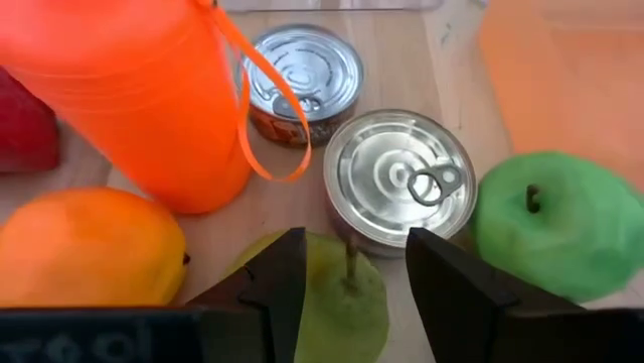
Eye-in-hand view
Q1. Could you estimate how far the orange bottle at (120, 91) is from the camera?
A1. approximately 10.2 cm

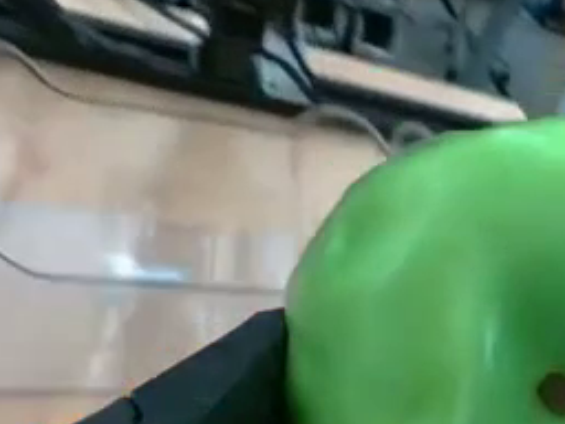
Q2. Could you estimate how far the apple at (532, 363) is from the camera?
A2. approximately 7.9 cm

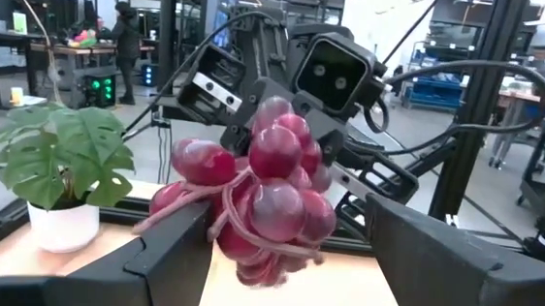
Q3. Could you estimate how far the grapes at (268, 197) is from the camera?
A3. approximately 10.0 cm

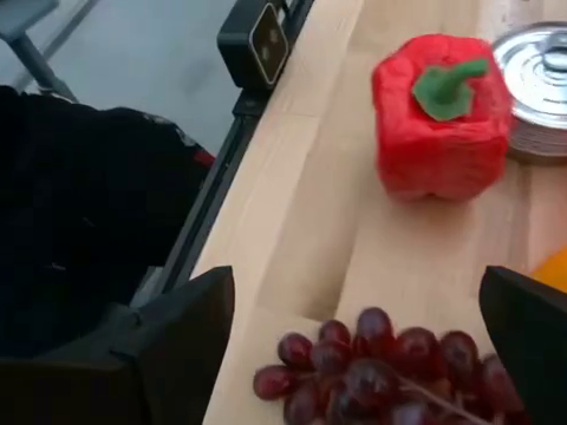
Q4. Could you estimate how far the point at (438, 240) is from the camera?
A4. approximately 18.3 cm

